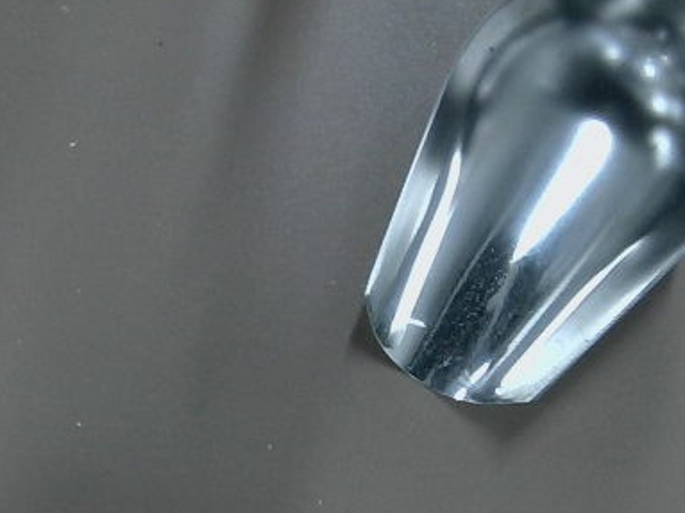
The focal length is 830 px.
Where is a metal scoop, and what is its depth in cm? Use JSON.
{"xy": [591, 134], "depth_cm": 27.5}
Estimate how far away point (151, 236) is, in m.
0.303
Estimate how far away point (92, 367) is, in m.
0.301
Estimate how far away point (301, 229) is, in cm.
30.2
